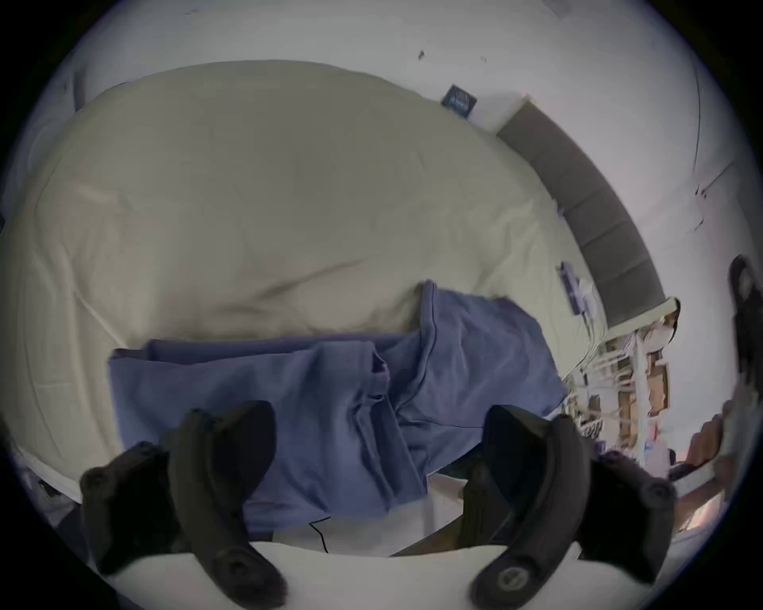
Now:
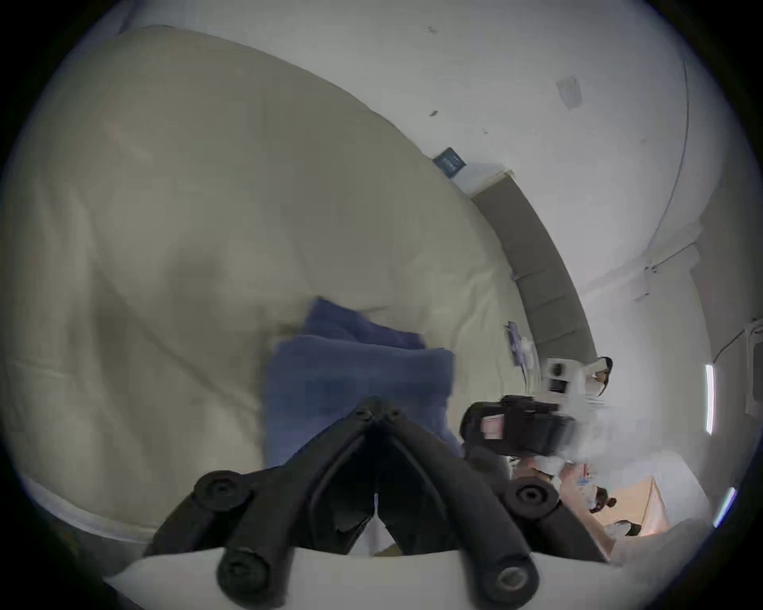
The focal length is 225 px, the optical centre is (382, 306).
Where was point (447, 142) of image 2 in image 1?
[449, 81]
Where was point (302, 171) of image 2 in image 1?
[246, 140]
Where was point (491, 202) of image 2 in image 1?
[517, 134]
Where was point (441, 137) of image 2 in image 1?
[442, 77]
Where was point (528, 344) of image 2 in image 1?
[588, 286]
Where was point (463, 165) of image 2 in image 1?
[474, 100]
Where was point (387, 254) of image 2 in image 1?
[364, 194]
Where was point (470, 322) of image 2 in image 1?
[507, 263]
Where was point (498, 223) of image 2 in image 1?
[530, 154]
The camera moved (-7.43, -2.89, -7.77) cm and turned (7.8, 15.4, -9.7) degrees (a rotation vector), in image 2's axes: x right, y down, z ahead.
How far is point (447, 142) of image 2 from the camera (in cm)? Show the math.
Same point in image 1: (449, 81)
Lens distortion: too large to triangulate
Depth ≈ 94.4 cm
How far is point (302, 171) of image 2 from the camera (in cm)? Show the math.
Same point in image 1: (246, 140)
Lens distortion: too large to triangulate
Depth ≈ 25.0 cm
